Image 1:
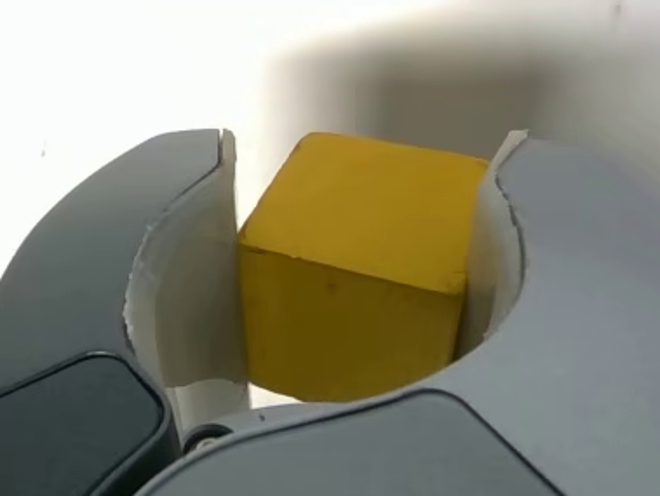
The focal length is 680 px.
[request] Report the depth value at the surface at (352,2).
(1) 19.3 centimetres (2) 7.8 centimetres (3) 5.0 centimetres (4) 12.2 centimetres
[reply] 1
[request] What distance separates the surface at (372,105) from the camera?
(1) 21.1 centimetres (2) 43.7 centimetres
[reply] 1
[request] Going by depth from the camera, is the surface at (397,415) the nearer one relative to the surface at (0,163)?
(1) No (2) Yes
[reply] 2
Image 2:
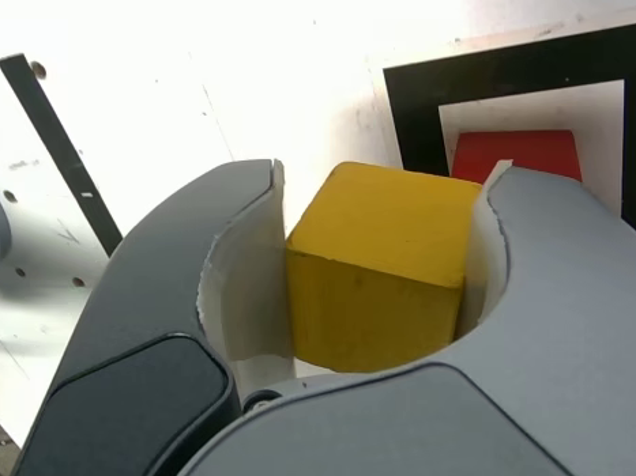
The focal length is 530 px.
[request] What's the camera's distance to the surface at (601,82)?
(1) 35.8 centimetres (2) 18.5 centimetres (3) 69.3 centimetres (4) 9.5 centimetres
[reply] 2
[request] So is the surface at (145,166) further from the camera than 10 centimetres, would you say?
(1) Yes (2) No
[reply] 1
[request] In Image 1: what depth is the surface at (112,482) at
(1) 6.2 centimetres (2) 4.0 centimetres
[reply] 1
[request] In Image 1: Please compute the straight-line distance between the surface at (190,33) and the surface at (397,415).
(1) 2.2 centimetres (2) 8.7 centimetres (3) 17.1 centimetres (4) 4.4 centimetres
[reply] 3
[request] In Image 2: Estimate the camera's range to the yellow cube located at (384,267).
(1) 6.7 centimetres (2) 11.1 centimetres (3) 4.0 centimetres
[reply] 2
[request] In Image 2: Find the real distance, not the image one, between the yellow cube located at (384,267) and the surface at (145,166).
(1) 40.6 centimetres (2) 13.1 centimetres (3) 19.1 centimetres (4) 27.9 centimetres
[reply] 3
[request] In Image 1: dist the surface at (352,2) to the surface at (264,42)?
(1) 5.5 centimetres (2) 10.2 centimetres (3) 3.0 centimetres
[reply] 3
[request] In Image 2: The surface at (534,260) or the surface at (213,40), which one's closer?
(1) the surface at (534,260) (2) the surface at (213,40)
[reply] 1
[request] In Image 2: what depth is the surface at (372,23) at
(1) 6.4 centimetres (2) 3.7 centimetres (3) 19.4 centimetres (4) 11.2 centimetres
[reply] 3
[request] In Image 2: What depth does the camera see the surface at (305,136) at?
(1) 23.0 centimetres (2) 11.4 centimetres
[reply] 1
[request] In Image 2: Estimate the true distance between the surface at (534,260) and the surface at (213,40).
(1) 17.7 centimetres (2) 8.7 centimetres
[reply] 1
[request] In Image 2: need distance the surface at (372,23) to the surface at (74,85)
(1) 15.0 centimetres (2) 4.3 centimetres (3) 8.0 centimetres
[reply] 1
